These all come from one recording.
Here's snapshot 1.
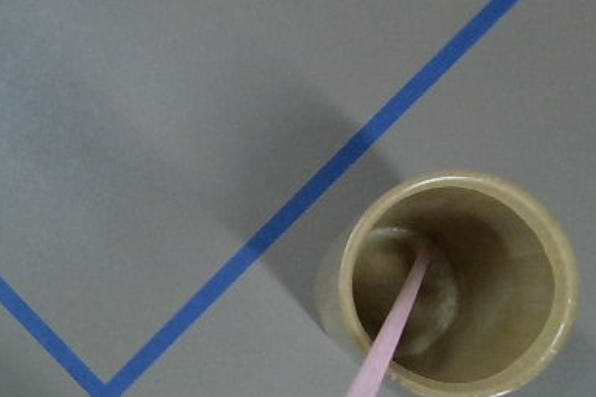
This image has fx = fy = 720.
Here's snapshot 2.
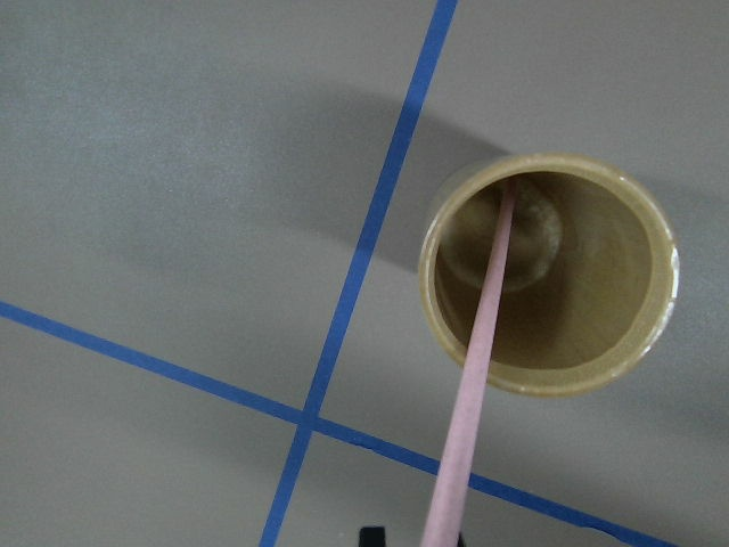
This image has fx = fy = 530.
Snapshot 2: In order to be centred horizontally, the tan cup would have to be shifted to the left.
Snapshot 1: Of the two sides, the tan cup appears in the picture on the right.
